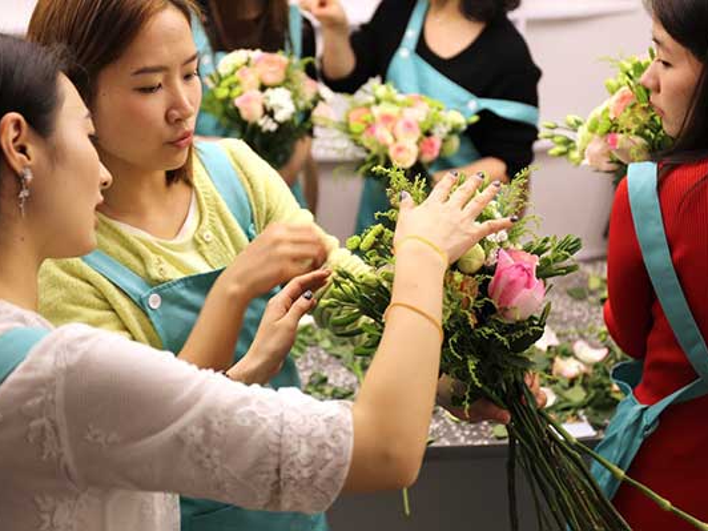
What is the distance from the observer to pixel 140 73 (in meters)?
1.50

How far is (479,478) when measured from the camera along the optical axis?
2255 mm

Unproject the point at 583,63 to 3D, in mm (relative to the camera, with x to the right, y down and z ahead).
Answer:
(771, -679, 3763)

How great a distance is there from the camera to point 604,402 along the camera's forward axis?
92.4 inches

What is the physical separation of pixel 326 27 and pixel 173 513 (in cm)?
186

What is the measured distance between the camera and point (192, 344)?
152cm

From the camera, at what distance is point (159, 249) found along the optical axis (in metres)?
1.59

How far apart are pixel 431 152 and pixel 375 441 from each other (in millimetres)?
1646

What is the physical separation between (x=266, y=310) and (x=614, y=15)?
8.61 feet

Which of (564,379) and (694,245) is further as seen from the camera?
(564,379)

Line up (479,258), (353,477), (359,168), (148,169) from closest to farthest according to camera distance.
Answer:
(353,477), (479,258), (148,169), (359,168)

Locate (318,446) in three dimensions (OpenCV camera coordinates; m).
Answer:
(-0.03, 0.17, 1.03)

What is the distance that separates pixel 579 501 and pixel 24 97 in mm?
864

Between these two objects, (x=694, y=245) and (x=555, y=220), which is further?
(x=555, y=220)

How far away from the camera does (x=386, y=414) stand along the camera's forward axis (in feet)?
3.45

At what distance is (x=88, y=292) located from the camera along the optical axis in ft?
4.98

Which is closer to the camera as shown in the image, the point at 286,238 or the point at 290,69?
the point at 286,238

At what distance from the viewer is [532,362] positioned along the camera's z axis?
143cm

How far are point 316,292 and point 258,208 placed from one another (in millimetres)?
257

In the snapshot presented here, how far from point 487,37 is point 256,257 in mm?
1485

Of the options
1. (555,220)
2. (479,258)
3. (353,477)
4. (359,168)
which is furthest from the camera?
(555,220)

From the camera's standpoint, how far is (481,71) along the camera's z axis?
109 inches

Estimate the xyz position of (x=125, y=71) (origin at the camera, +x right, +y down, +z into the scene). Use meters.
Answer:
(-0.31, -0.26, 1.50)
